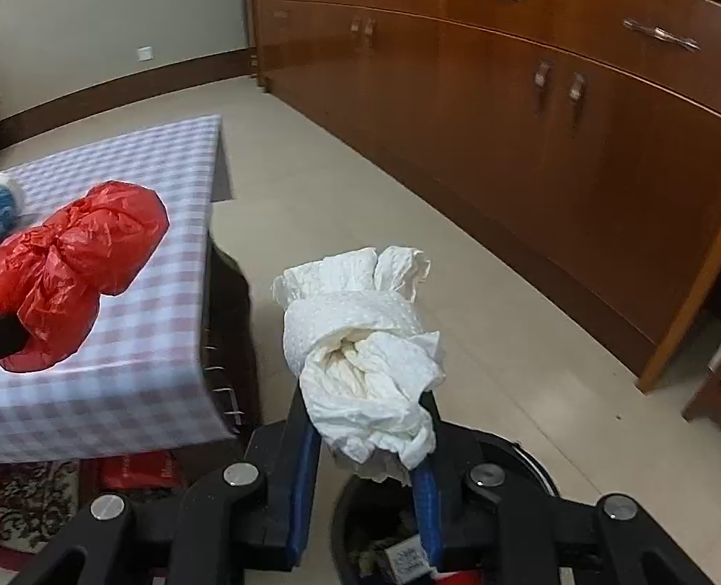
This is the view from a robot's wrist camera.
(1) What's the camera depth reading for the surface at column 247, row 363? Answer in cm. Leave out the unit.
Solution: 73.2
(2) What's the camera depth reading for the surface at column 509, row 273? Answer in cm. Leave out the unit.
Solution: 104.5
(3) What's the camera depth reading for the surface at column 573, row 168? Answer in cm. Leave out the unit.
Solution: 76.6
(4) What's the camera depth reading for the surface at column 344, row 390? Answer in cm. Leave out the unit.
Solution: 10.2
(5) What's the camera depth reading for the surface at column 714, row 477? Answer in cm. Leave out the unit.
Solution: 58.6
(6) What's the camera depth reading for the surface at column 279, row 63? Answer in cm. Leave out the unit.
Solution: 193.3
(7) Please report the distance between the lens and the surface at column 267, row 503. Answer in cm. Leave out the unit.
Solution: 7.4
